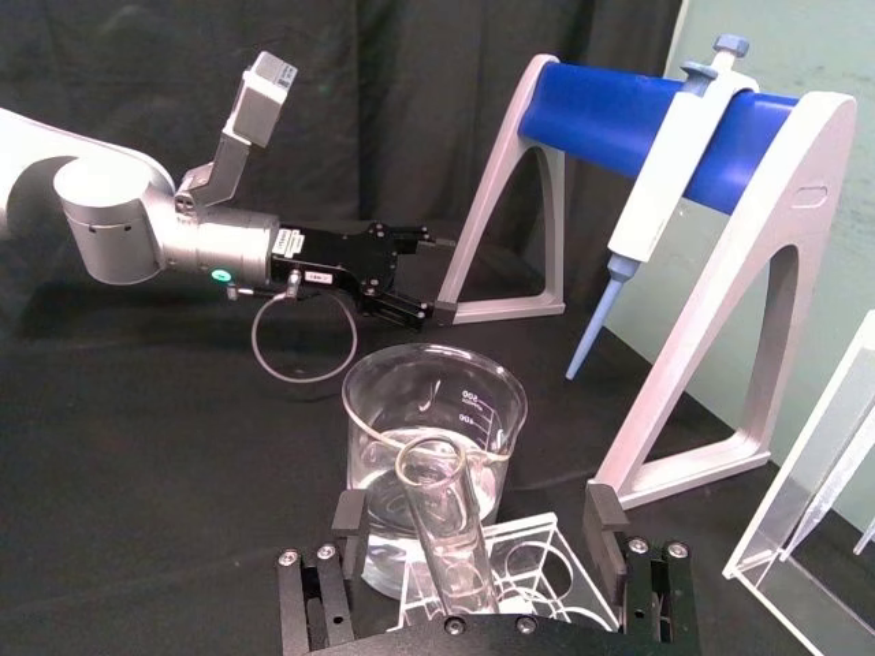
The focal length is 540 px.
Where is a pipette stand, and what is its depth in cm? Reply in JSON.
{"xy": [775, 231], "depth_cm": 29.9}
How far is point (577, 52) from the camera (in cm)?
84.0
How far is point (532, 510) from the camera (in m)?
0.393
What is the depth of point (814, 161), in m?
0.284
